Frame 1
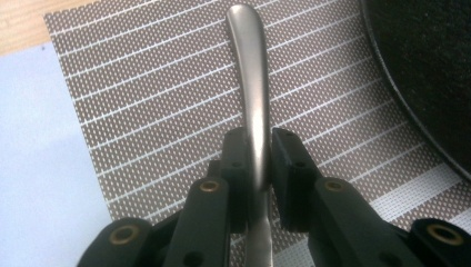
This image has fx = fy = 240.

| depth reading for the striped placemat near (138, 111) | 4.4 inches |
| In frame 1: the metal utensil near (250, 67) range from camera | 4.1 inches |
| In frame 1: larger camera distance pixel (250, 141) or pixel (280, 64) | Pixel (280, 64) |
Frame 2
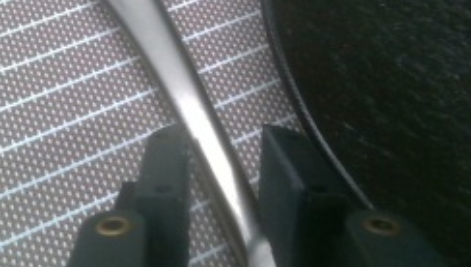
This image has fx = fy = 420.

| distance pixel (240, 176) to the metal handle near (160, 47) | 2.0 inches |
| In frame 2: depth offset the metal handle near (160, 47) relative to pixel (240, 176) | 1.0 inches |
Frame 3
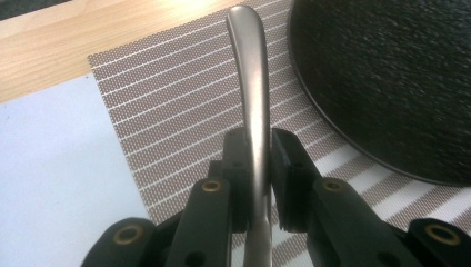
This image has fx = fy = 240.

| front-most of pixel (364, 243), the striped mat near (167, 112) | Pixel (364, 243) |
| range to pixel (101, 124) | 6.6 inches |
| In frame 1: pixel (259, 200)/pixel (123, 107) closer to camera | Pixel (259, 200) |
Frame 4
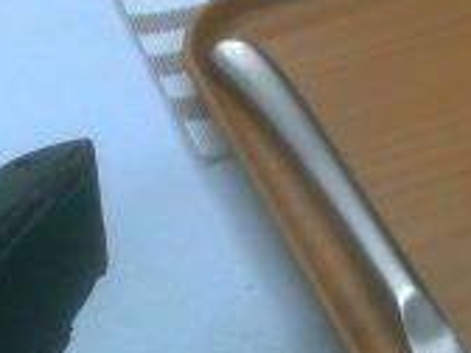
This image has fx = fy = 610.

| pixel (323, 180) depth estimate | 6.8 inches |
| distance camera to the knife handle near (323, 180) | 6.8 inches |
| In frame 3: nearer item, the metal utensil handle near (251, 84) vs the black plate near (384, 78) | The metal utensil handle |
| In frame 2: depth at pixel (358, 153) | 4.2 inches |
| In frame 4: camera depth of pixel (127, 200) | 7.1 inches |
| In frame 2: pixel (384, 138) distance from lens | 4.5 inches |
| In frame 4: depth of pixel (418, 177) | 6.9 inches |
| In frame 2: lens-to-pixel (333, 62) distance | 4.7 inches |
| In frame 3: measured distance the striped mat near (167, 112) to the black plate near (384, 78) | 6.6 inches |
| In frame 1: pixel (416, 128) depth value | 3.7 inches |
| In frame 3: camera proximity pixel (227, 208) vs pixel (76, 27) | Pixel (227, 208) |
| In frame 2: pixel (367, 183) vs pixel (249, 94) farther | Pixel (249, 94) |
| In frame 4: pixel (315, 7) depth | 8.6 inches |
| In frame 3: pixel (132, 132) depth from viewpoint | 6.6 inches |
